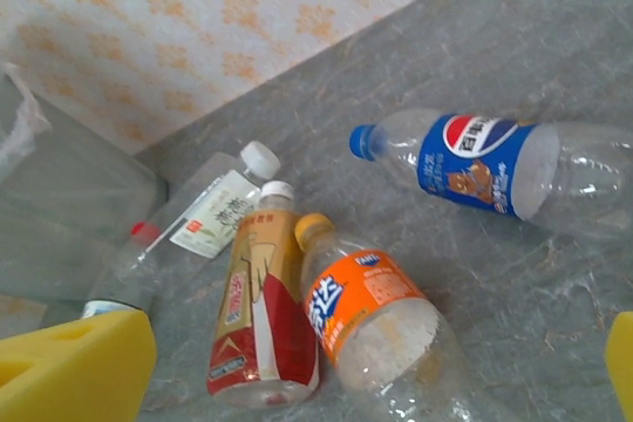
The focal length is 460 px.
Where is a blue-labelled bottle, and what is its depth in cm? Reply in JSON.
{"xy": [573, 178], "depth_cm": 24.7}
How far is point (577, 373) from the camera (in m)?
0.242
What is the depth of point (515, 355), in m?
0.265
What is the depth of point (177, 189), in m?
0.636
